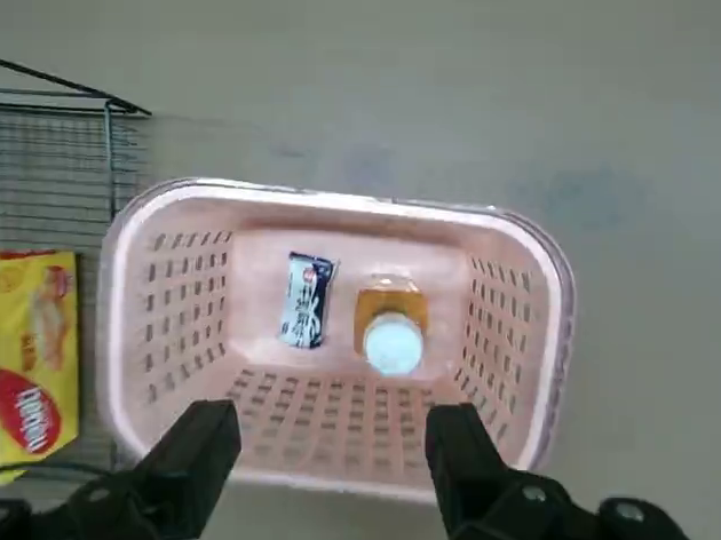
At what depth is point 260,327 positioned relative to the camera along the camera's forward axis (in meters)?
0.453

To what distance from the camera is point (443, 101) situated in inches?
16.69

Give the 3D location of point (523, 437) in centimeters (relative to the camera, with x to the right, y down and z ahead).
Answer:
(10.8, 11.1, 28.9)

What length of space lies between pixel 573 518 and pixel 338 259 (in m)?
0.367

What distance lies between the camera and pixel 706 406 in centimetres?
44.6

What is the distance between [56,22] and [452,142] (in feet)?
1.315

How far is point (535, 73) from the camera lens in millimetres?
418

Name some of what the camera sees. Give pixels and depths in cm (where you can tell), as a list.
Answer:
- packet (304, 301): 42.5 cm
- pink basket (339, 207): 27.5 cm
- bottle (394, 326): 28.5 cm
- wire shelf (110, 166)
- yellow pack (34, 355): 40.8 cm

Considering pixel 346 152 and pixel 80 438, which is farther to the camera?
pixel 80 438

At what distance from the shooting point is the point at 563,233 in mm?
433

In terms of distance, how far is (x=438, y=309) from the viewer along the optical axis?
443 mm

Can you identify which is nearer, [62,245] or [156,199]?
[156,199]

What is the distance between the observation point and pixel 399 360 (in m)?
0.282

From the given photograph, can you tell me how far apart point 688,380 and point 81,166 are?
2.143 feet

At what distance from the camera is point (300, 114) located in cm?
43.1

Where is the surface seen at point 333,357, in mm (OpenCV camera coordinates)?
(-27, 90, 453)

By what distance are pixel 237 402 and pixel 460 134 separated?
32.2 cm
